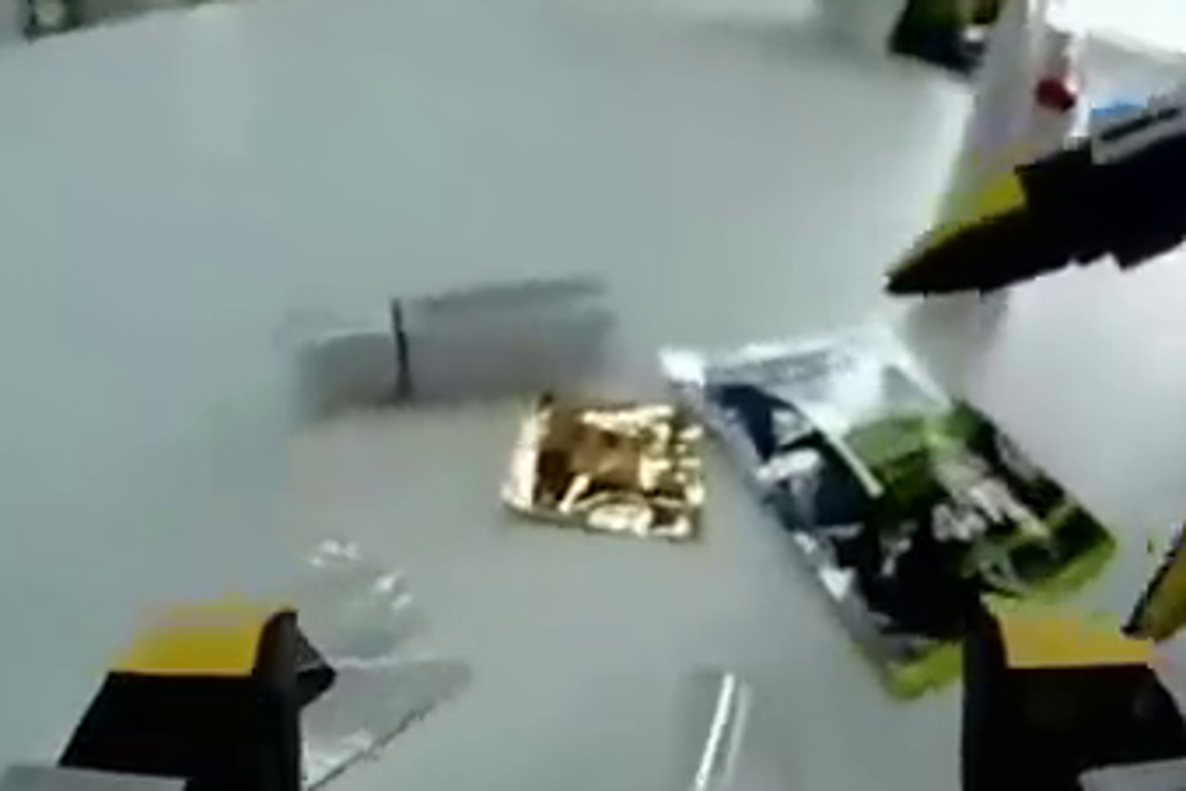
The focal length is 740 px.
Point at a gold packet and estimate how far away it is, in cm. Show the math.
Pixel: (610, 463)
Edge pixels: (511, 458), (703, 475)
Span in pixels = √((703 - 511)² + (475 - 458)²) = 193 px
Real span ≈ 6.3 cm
Distance from the camera = focal length × real span / span in pixels = 740 × 6.3 / 193 = 24.2 cm
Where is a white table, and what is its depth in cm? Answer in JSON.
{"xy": [40, 313], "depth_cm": 25.7}
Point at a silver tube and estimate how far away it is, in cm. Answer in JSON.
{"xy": [467, 344], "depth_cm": 25.5}
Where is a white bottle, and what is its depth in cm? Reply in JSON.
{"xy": [1016, 85], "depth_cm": 27.8}
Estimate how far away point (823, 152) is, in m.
0.562
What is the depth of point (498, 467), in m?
0.233
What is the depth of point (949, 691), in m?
0.173
